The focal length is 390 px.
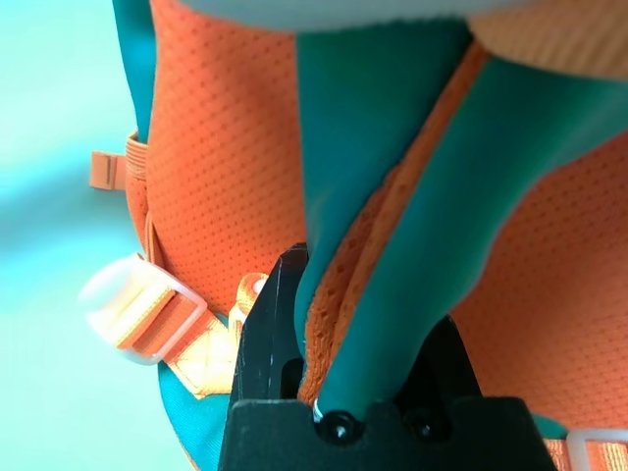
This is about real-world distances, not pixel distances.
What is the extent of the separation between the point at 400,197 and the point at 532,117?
0.021 meters

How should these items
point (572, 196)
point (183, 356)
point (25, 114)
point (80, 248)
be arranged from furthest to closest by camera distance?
point (25, 114), point (80, 248), point (183, 356), point (572, 196)

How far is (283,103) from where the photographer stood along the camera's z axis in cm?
9.4

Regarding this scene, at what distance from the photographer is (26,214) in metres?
0.261

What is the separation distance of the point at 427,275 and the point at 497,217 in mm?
14

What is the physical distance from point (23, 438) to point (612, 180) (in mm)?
223

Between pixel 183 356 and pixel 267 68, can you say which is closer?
pixel 267 68

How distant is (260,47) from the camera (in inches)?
3.54

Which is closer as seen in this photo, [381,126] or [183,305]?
[381,126]

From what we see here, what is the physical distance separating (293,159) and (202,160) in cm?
2.7

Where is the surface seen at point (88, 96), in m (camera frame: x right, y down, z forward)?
(-0.221, -0.139, 0.386)

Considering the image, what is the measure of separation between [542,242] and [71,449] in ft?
0.616

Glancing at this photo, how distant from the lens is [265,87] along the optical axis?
94 millimetres

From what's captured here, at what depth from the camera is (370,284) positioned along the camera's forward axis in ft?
0.216

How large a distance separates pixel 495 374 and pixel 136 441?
0.467 feet

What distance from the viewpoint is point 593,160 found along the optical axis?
0.079m

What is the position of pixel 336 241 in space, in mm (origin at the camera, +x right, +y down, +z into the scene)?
(5, 1, 69)

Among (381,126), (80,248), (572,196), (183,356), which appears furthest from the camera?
(80,248)

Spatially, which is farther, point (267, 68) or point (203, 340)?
point (203, 340)

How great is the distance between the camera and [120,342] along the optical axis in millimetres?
117

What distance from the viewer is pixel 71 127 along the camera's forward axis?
1.130 feet

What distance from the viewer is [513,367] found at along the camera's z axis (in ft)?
0.352

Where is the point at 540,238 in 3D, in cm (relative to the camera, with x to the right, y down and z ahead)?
(5.5, 0.1, 9.0)
